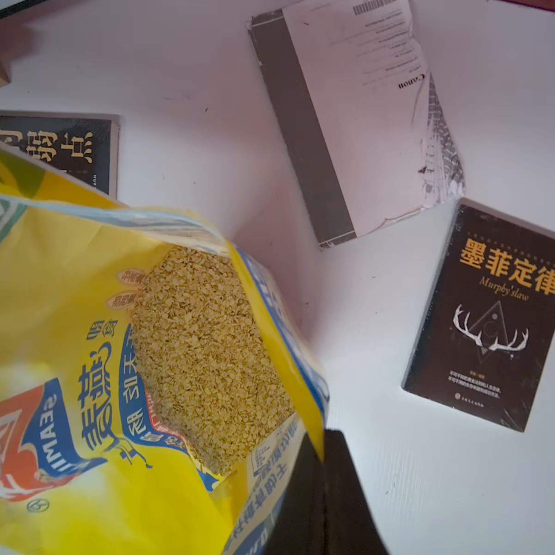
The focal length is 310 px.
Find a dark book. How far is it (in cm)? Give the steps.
Location: (505, 272)
Edge pixels: (431, 297), (552, 334)
Span in pixels = √((552 − 431)² + (334 − 297)²) = 127 px
Physical span ≈ 14.6 cm
Distance from the camera = focal length × physical span ÷ span in pixels = 310 × 14.6 ÷ 127 = 35.6 cm
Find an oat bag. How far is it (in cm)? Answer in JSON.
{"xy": [33, 457], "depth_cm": 15.2}
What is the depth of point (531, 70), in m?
0.378
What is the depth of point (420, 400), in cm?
36.3
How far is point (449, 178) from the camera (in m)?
0.353
